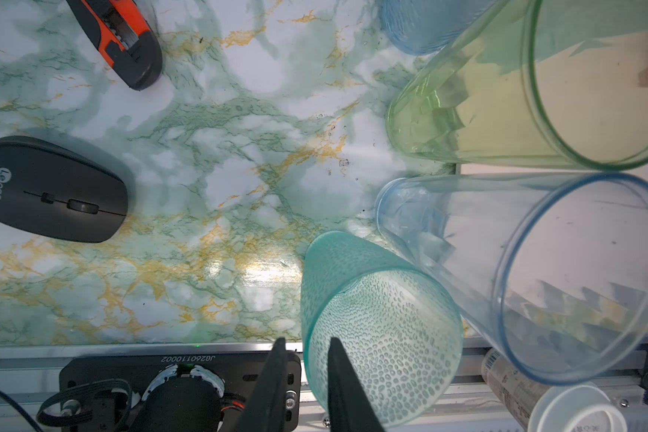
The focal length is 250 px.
Move the jaws to point at the orange box cutter: how far each way? -> About 5.3 inches left and 4.5 inches up.
In the end effector's frame, what displacement reaches the black mouse? -> 6.9 inches left, 0.8 inches up and 3.9 inches forward.
How far ahead of the fingertips, along the gripper's axis, is the orange box cutter? -> The orange box cutter: 6.0 inches.
